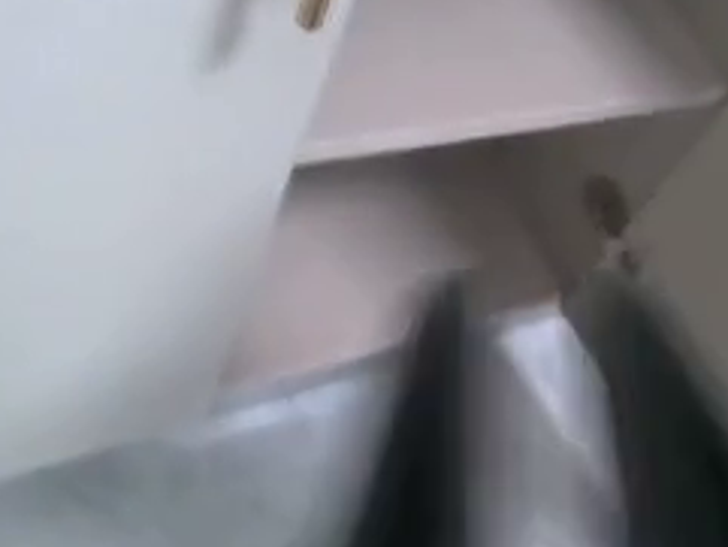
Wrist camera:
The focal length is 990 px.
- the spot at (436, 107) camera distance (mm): 618
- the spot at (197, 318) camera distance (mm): 633
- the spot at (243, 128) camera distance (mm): 484
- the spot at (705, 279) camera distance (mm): 794
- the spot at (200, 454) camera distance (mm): 885
